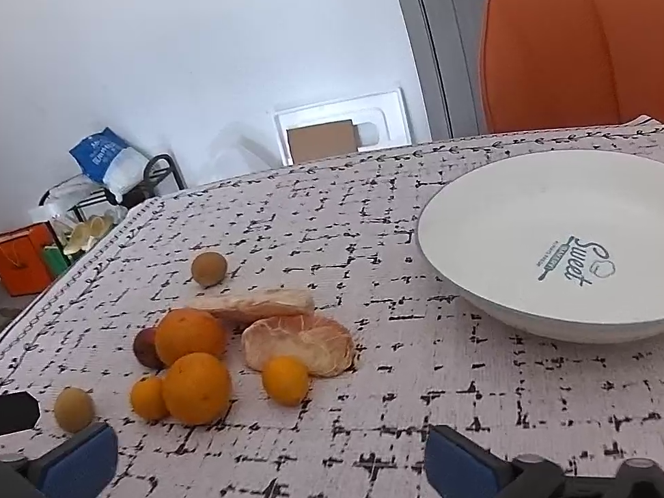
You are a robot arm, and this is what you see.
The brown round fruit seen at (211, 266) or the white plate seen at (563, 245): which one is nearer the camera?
The white plate.
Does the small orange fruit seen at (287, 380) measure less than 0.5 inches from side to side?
Nope.
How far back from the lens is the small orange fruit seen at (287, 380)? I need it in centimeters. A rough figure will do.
26 centimeters.
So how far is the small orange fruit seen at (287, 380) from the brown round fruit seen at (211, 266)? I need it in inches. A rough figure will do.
6 inches.
